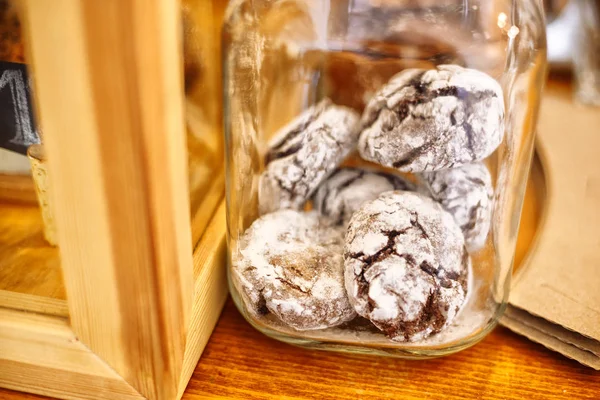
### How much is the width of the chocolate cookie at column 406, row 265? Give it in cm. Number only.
5.1

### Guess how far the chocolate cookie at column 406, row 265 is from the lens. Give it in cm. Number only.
36.3

